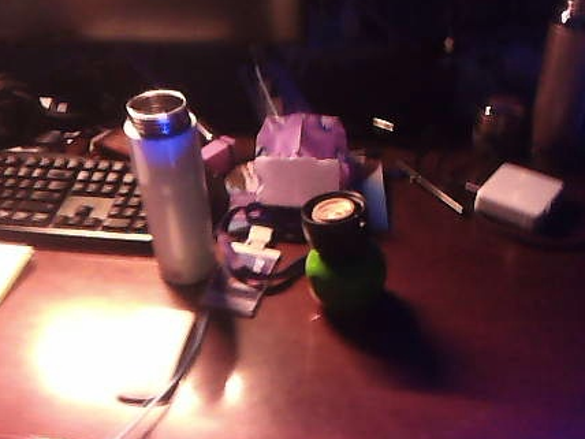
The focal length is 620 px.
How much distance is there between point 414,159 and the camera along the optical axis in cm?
86.6

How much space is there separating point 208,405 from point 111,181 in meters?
0.364

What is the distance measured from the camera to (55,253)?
73.1 centimetres

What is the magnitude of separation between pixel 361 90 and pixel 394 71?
64 mm

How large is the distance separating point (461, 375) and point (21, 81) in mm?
715

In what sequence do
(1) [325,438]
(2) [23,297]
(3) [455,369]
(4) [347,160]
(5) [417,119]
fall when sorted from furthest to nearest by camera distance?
(5) [417,119], (4) [347,160], (2) [23,297], (3) [455,369], (1) [325,438]

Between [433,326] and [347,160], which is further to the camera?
[347,160]

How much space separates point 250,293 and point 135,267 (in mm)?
145

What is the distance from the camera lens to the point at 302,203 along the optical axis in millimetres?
733

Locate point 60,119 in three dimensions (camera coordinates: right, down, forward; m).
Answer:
(-0.338, -0.145, 0.918)

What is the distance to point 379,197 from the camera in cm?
77.8

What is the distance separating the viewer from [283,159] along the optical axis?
0.709m

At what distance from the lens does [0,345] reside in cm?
61.0

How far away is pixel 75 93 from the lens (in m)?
0.982

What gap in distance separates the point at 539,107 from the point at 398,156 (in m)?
0.188

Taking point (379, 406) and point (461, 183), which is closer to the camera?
point (379, 406)

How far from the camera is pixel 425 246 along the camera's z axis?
0.708m

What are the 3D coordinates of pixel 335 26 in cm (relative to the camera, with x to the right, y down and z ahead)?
(7.1, -31.5, 104.2)

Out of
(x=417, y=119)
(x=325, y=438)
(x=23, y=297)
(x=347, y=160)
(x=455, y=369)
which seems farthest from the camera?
(x=417, y=119)

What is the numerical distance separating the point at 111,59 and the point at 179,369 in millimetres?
628

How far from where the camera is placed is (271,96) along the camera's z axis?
912 millimetres

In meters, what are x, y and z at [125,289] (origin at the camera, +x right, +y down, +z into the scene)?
(-0.183, 0.076, 0.674)

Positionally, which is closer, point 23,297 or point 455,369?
point 455,369
